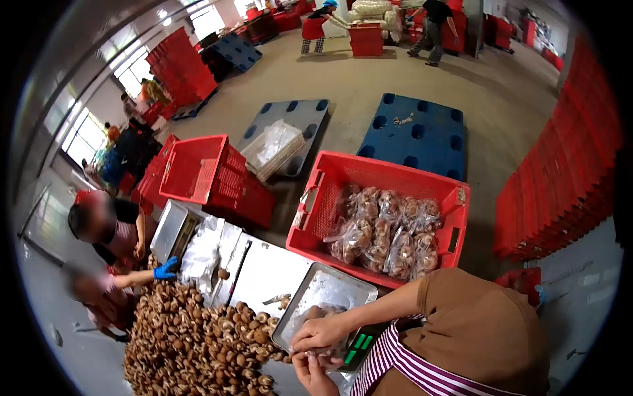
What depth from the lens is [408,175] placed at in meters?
0.756

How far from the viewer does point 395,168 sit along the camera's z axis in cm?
73.8

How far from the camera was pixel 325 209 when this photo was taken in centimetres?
88.4

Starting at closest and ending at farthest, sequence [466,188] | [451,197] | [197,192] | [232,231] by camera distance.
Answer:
[466,188]
[451,197]
[232,231]
[197,192]

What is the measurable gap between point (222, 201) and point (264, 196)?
25.94 inches

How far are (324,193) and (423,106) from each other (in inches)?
72.67

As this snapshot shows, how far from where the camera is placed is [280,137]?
6.466 feet

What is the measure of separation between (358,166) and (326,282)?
0.472 m

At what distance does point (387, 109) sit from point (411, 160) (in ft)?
2.413

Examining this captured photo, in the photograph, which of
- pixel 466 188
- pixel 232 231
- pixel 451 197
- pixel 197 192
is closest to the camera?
pixel 466 188

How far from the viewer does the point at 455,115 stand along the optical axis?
5.786ft

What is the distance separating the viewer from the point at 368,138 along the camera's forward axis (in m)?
1.883

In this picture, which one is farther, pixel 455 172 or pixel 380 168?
pixel 455 172

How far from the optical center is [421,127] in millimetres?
1819

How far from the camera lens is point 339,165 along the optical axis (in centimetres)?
85.5

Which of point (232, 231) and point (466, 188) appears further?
point (232, 231)

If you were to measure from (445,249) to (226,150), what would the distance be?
3.922 feet

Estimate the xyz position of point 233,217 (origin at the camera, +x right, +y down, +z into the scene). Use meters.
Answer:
(-0.608, 0.137, 1.311)

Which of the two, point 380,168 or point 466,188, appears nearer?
point 466,188

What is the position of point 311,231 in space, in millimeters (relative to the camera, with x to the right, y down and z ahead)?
(-39, 137, 814)

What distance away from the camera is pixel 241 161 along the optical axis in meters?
1.293

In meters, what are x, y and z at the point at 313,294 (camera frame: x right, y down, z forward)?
(-0.026, 0.314, 0.602)

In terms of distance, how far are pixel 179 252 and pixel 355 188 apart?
967mm
